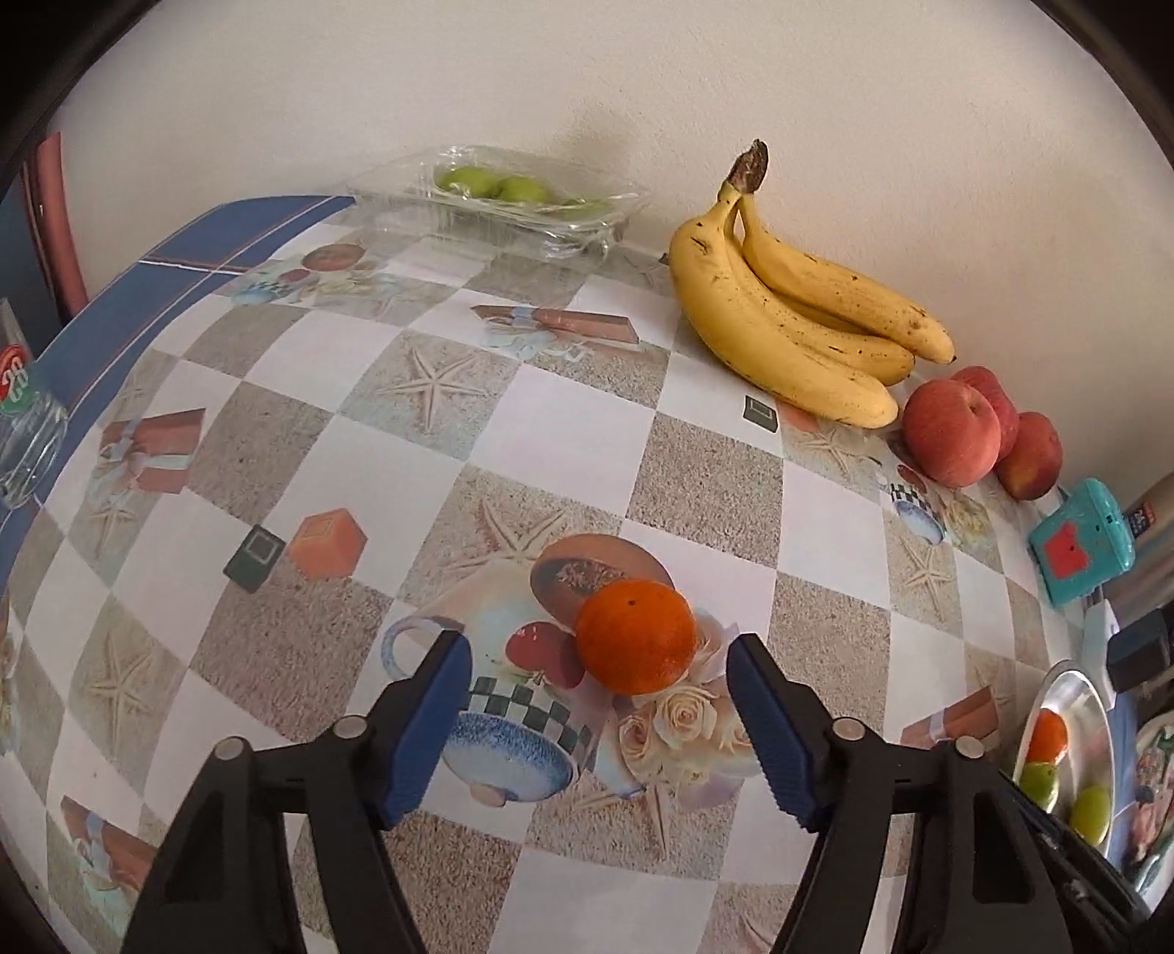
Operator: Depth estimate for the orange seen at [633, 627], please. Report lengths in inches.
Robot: Estimated at 5 in.
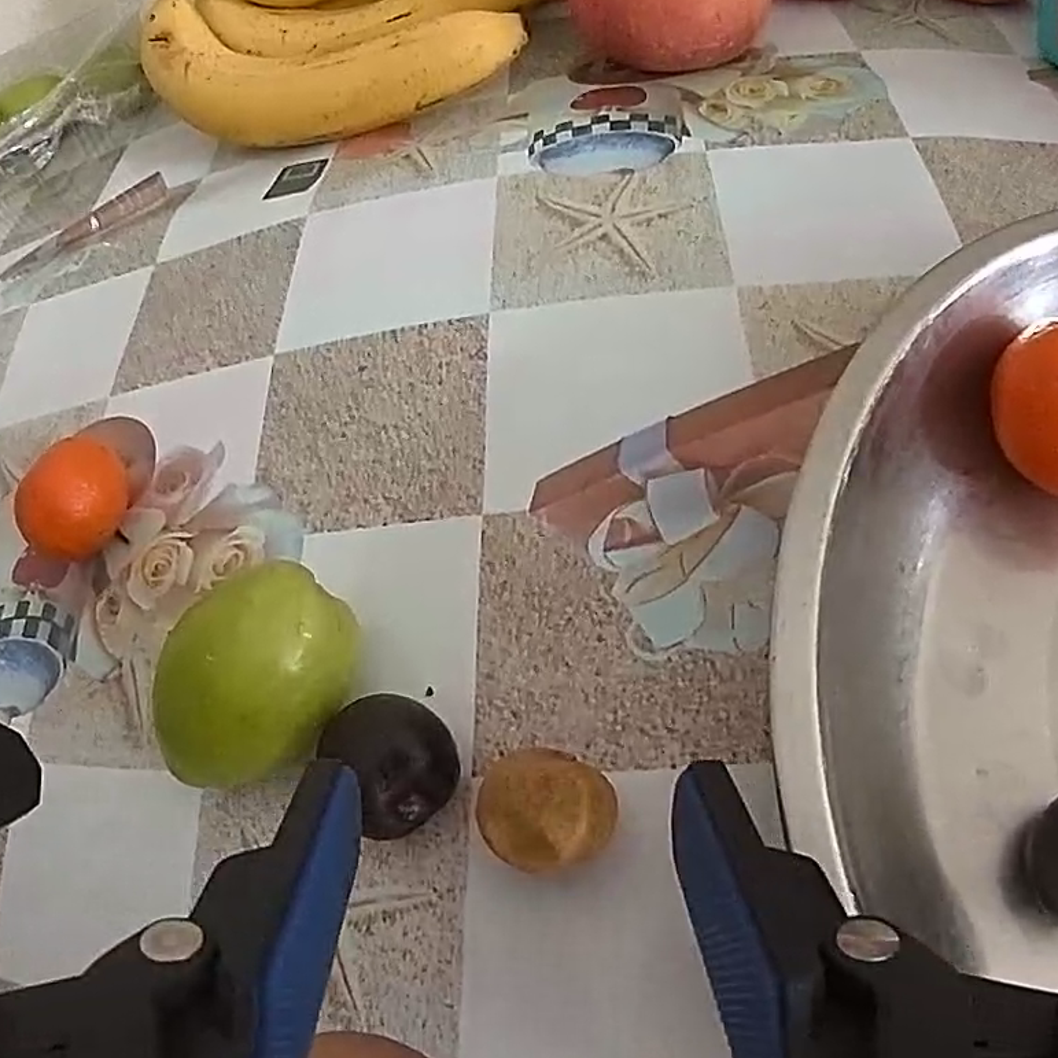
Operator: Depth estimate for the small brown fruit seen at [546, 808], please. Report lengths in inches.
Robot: Estimated at 6 in.
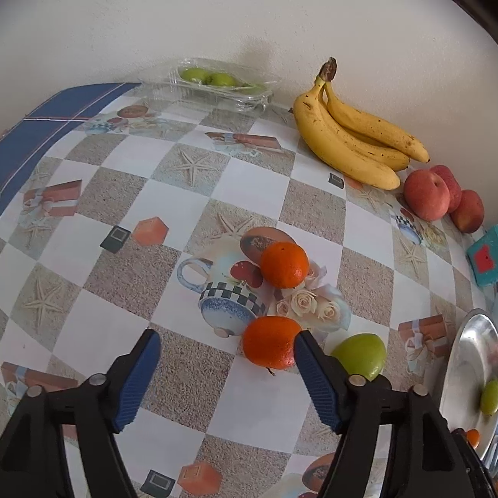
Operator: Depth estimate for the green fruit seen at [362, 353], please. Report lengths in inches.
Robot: Estimated at 5 in.
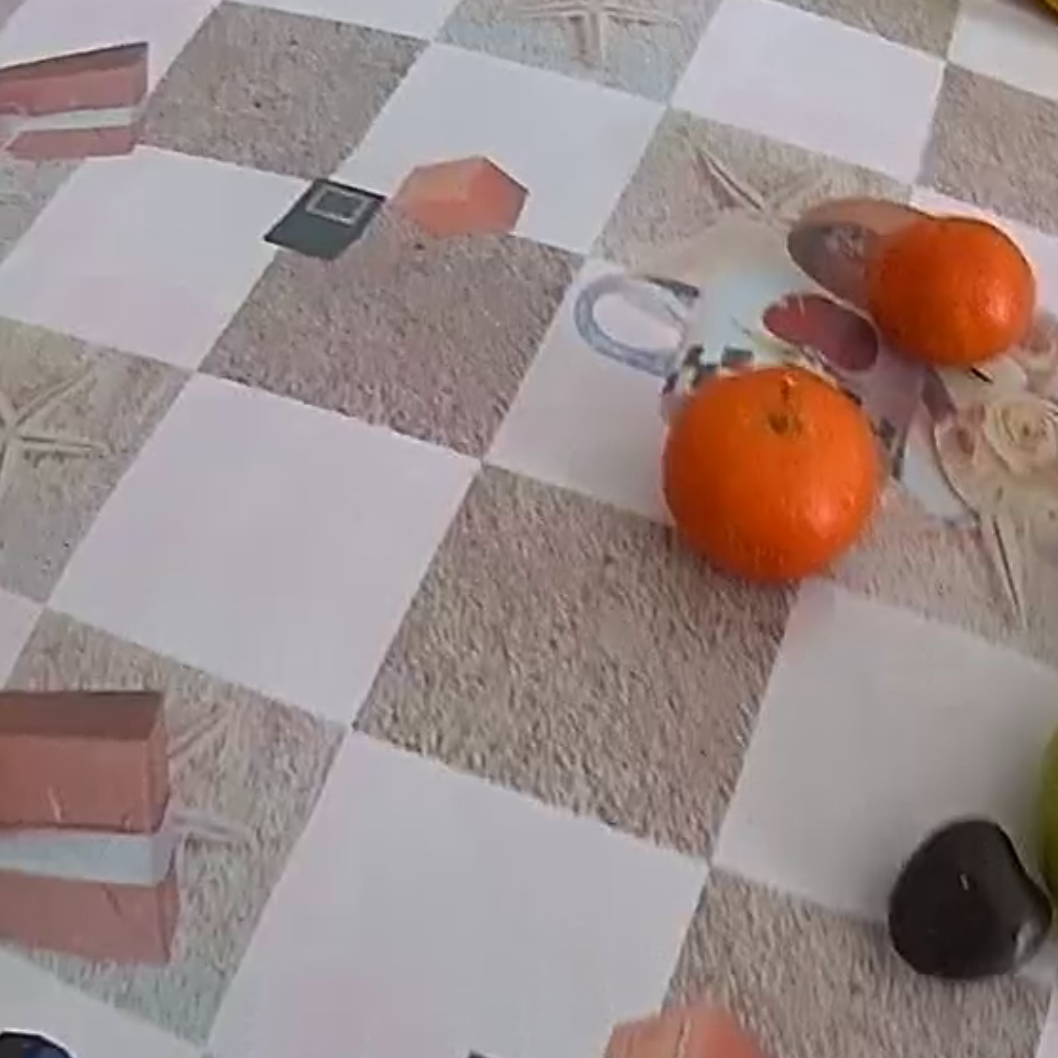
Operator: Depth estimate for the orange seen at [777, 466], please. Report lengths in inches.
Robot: Estimated at 8 in.
